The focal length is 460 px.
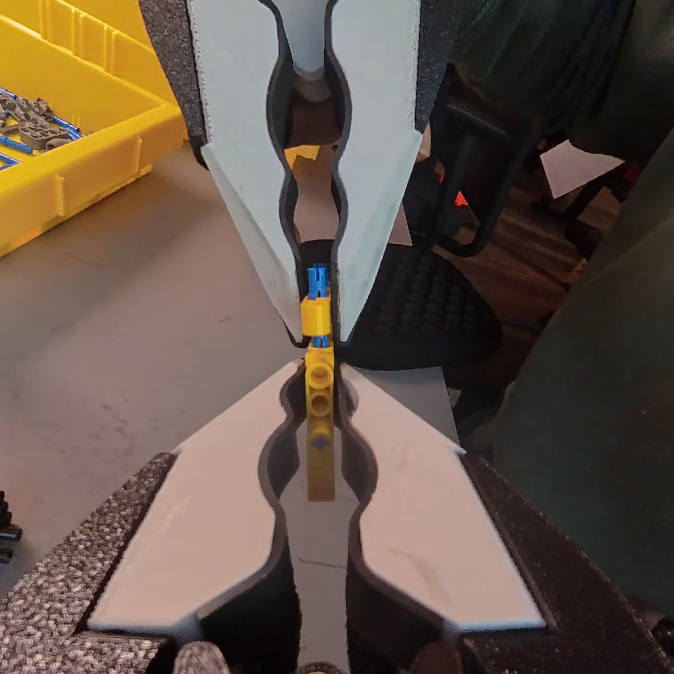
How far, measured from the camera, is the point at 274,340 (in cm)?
29.6

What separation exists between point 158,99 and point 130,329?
7.48 inches

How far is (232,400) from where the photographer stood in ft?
0.812

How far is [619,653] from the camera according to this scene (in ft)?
0.180

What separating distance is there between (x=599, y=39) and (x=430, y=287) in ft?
0.587

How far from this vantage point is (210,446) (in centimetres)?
9.5

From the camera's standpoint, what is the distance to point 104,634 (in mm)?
56

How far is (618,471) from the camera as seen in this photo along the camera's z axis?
0.199 m

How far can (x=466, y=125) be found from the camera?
99.2 cm

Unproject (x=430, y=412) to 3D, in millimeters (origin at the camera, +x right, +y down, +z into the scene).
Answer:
(63, 53, 300)

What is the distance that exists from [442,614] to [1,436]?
8.02 inches

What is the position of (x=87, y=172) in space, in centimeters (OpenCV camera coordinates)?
(-14.2, -9.0, 27.8)

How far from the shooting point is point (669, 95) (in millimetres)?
312

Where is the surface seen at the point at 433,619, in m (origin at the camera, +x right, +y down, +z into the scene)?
(0.014, 0.040, 0.059)

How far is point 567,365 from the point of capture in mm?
255
